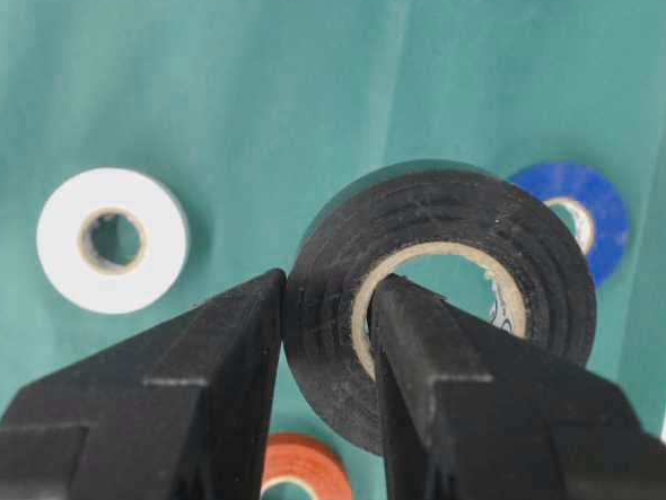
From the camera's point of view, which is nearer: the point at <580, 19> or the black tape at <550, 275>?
The black tape at <550, 275>.
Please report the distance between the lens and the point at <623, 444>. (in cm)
7.8 centimeters.
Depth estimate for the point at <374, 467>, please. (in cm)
41.4 centimeters.
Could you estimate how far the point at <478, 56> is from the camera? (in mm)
382 millimeters.
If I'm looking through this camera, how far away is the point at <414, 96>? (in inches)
15.1 inches.
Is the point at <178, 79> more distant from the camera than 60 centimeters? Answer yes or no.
No.
